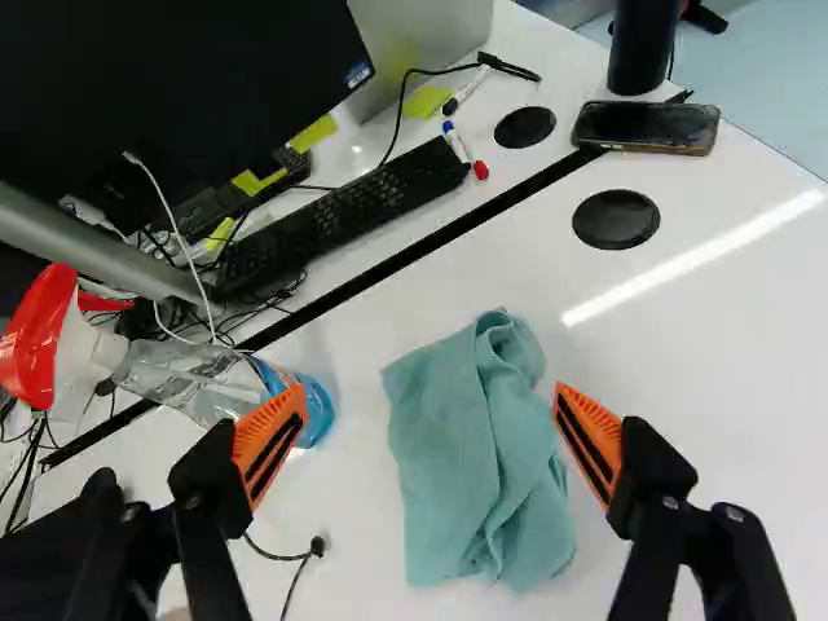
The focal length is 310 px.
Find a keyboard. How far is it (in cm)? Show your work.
Position in the image: (260, 264)
Endpoints: (215, 290), (459, 159)
Size in pixels = √((459 − 215)² + (290 − 159)²) = 277 px
Physical size ≈ 43.2 cm
Distance = focal length × physical size / size in pixels = 310 × 43.2 / 277 = 48.3 cm
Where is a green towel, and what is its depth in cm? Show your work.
Position in the image: (472, 439)
Endpoints: (398, 465), (556, 444)
Size in pixels = √((556 − 398)² + (465 − 444)²) = 159 px
Physical size ≈ 14.2 cm
Distance = focal length × physical size / size in pixels = 310 × 14.2 / 159 = 27.7 cm
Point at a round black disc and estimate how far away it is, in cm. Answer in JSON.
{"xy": [616, 219], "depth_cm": 36.3}
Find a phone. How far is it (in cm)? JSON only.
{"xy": [625, 126], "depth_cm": 39.8}
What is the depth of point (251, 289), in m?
0.485
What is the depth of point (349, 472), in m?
0.341
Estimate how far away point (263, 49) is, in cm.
34.4
